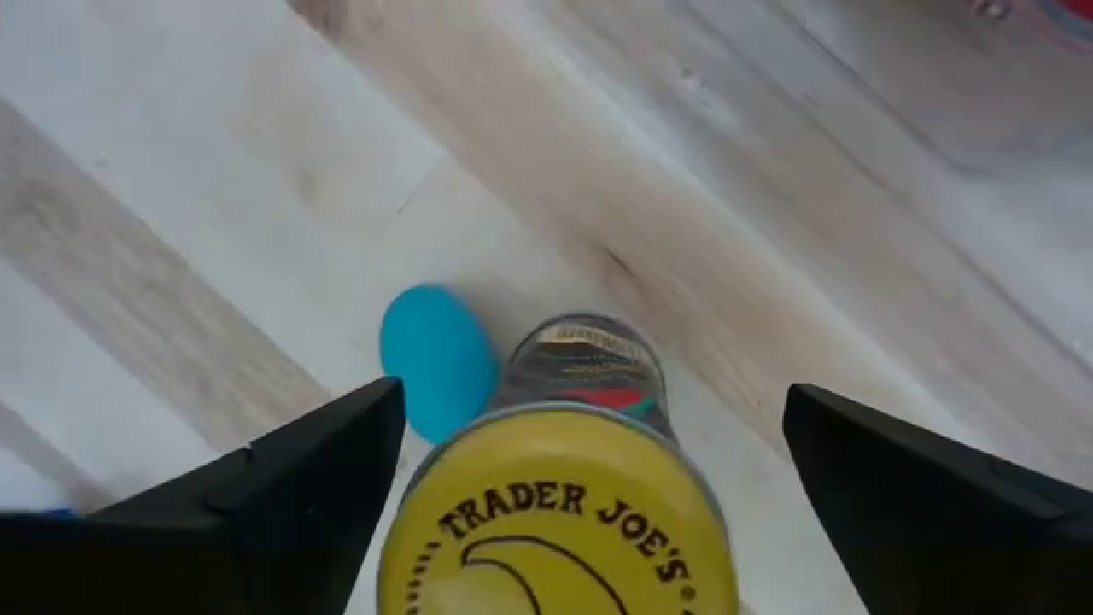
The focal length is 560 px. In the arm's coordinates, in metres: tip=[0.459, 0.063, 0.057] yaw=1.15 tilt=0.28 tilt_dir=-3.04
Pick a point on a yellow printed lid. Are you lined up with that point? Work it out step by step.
Yellow printed lid: at (559, 520)
Going straight down, the gripper lands at: (601, 405)
Offset right in the image: about -0.002 m
Offset up in the image: about 0.000 m
Image right, in the arm's axes = (cos(yaw), sin(yaw)) = (cos(1.15), sin(1.15)) = (0.408, 0.913)
Image up, in the arm's axes = (-sin(yaw), cos(yaw)) = (-0.913, 0.408)
Move = offset right * image right + offset up * image up = -0.002 * (0.408, 0.913) + 0.000 * (-0.913, 0.408) = (-0.001, -0.002) m
New position = tip + move = (0.459, 0.063) + (-0.001, -0.002) = (0.458, 0.061) m
Length of the move = sqrt((-0.001)^2 + (-0.002)^2) = 0.002 m
Lined up (within 0.02 m)? 0.002 < 0.02, so yes
